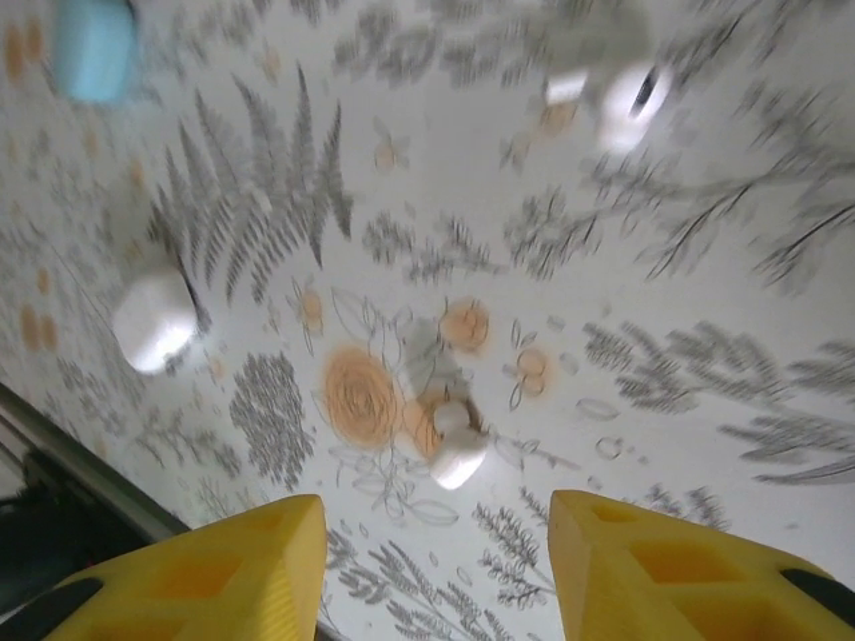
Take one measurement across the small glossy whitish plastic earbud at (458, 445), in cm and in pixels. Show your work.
True size ≈ 2.7 cm
Endpoints: (455, 488), (463, 403)
Apparent size = √((463 - 455)² + (488 - 403)²) = 85 px
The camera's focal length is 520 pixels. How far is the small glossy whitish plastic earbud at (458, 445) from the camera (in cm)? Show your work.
Depth = focal length × true size / apparent size = 520 × 2.7 / 85 = 16.5 cm
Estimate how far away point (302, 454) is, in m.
0.227
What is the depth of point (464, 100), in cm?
16.2
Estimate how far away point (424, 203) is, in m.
0.175
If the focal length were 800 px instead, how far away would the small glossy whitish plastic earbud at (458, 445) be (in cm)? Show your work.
Depth = focal length × true size / apparent size = 800 × 2.7 / 85 = 25.4 cm
